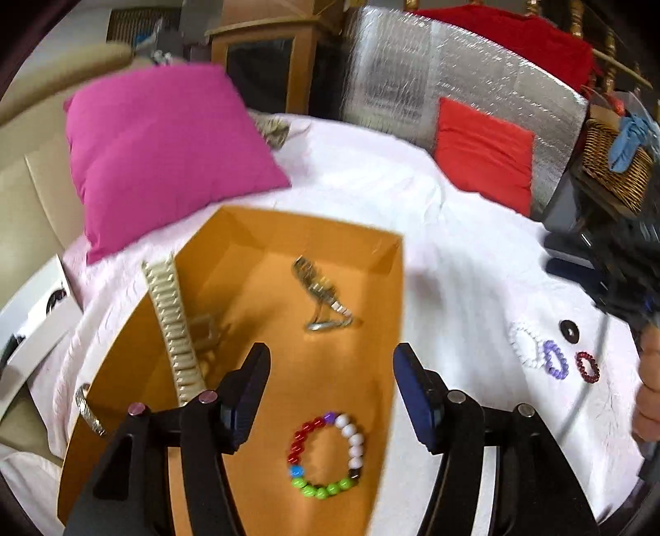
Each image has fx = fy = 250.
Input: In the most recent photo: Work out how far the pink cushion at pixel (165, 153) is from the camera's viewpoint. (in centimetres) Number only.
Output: 27.6
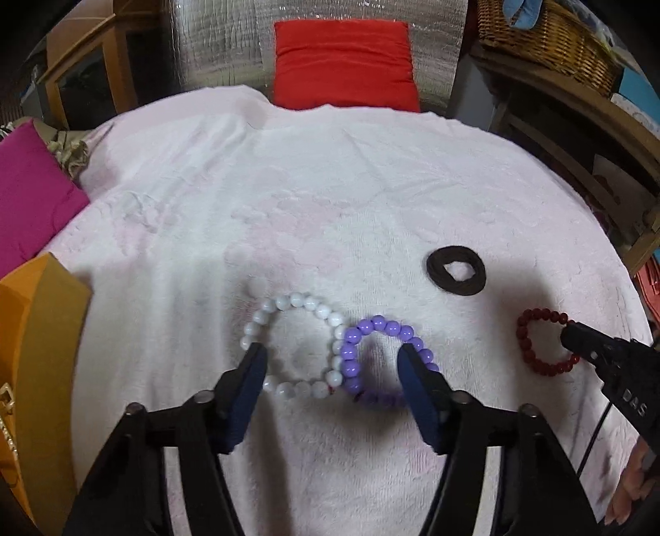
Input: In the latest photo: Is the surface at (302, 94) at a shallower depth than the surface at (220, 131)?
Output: Nope.
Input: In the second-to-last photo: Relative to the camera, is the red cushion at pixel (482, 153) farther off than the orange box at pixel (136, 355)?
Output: Yep.
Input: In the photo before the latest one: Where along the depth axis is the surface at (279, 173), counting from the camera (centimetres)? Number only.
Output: 44.7
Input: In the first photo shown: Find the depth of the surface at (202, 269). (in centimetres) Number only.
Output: 23.8
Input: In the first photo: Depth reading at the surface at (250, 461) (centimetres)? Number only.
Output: 14.0
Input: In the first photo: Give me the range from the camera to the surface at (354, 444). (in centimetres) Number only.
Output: 15.4
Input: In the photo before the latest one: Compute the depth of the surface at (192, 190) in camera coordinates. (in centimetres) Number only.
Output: 32.4
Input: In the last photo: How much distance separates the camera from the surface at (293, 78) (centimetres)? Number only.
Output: 49.2
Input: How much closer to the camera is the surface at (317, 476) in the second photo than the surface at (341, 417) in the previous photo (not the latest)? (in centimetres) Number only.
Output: 6.6
